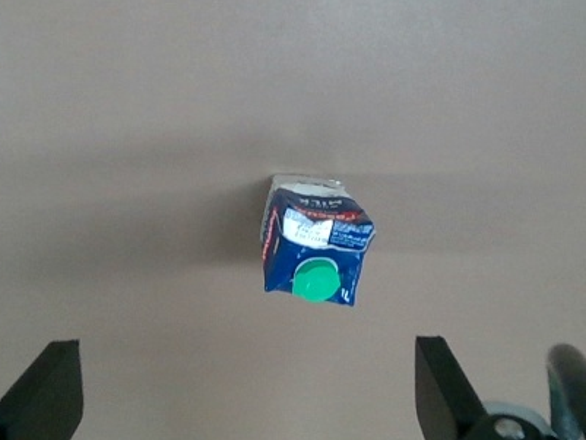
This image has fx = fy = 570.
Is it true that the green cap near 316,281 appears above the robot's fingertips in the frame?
yes
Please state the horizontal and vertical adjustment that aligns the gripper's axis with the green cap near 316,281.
35 millimeters right and 66 millimeters down
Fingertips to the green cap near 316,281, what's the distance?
approximately 241 millimeters
